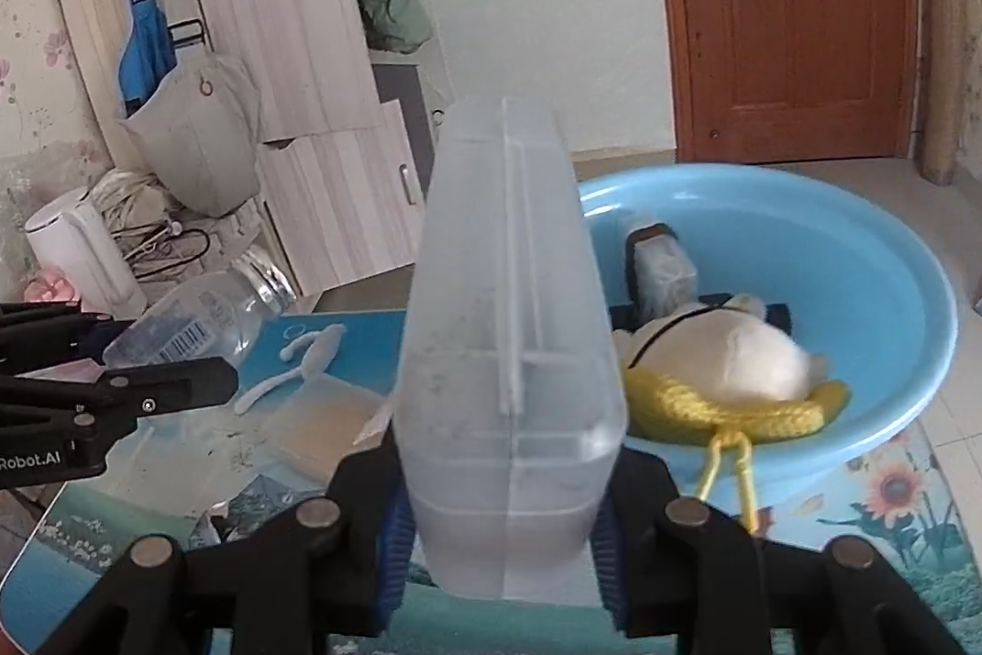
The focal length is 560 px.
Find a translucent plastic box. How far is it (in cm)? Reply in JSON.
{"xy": [503, 338], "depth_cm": 8.5}
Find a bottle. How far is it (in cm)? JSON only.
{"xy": [205, 319], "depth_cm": 20.8}
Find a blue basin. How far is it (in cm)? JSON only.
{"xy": [877, 283], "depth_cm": 26.7}
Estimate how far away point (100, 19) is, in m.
0.926
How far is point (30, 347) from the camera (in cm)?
17.2
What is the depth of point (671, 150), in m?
1.754
